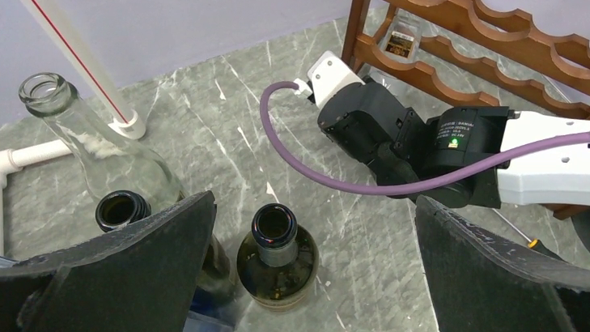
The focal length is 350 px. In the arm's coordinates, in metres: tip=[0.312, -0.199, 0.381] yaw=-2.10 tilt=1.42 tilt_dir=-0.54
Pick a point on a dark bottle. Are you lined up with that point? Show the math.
Dark bottle: pixel (278, 257)
Where the gripper would land if it went straight down: (297, 285)
Gap right in the picture ~ -0.017 m
Gap up in the picture ~ 0.005 m
Picture right, in the arm's axes = (cos(yaw), sin(yaw)) = (cos(-2.10), sin(-2.10)) = (-0.505, -0.863)
Picture up, in the arm's axes = (-sin(yaw), cos(yaw)) = (0.863, -0.505)
Move = gap right * picture right + gap up * picture up = -0.017 * (-0.505, -0.863) + 0.005 * (0.863, -0.505) = (0.013, 0.012) m
New position = tip + move = (0.312, -0.199) + (0.013, 0.012) = (0.325, -0.187) m
Distance to move = sqrt(0.013**2 + 0.012**2) = 0.018 m
Lined up (within 0.02 m)? 0.018 < 0.02, so yes
